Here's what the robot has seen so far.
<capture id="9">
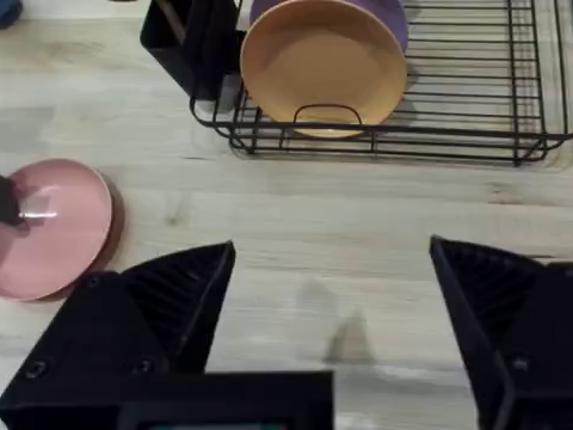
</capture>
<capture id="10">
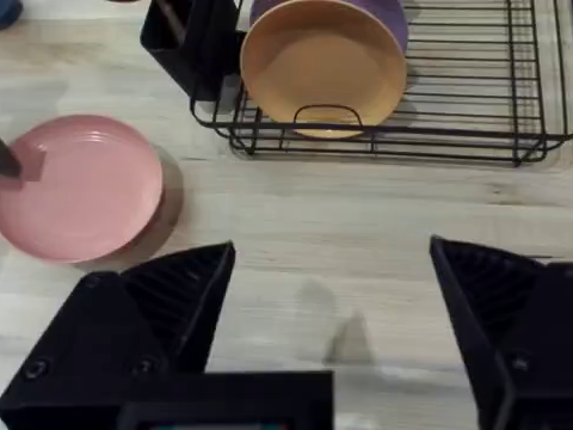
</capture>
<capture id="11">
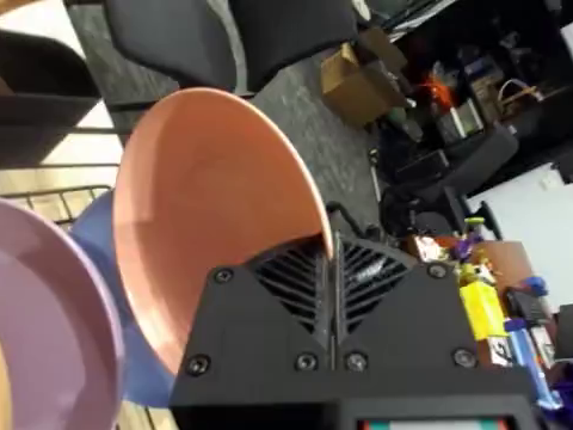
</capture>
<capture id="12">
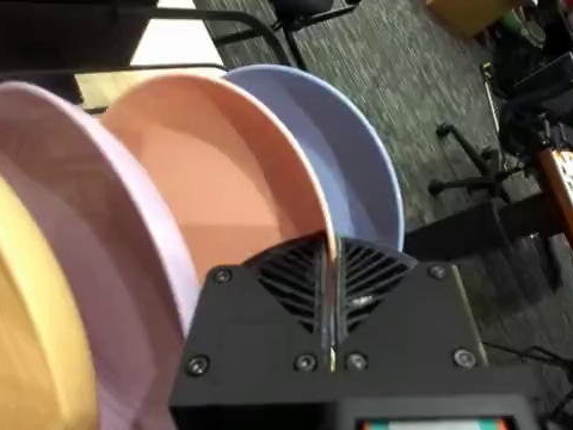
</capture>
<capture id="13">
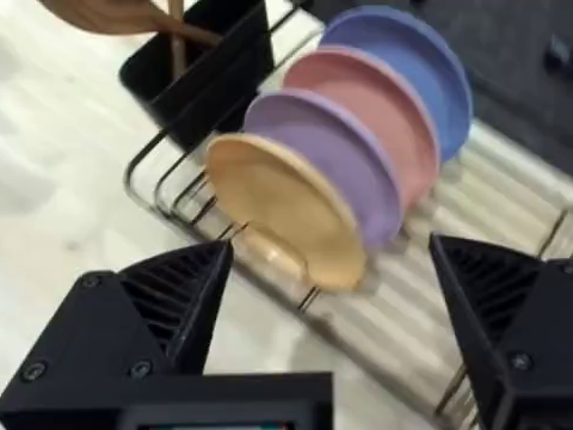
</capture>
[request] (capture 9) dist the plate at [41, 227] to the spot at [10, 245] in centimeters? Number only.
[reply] 4.2
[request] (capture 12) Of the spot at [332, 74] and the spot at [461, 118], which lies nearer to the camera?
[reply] spot at [332, 74]
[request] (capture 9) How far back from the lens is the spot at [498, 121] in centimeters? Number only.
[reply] 50.1
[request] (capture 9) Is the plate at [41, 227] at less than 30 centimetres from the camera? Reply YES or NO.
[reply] NO
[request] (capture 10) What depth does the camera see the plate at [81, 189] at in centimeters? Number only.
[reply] 53.8
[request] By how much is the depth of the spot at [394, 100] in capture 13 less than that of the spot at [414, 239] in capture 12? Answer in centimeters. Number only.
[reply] 116.9
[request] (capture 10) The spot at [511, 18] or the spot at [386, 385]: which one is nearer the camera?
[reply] spot at [386, 385]
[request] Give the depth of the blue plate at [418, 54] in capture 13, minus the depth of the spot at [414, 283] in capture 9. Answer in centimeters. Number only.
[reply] -7.1
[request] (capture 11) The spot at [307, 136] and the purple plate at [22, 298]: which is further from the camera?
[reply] spot at [307, 136]
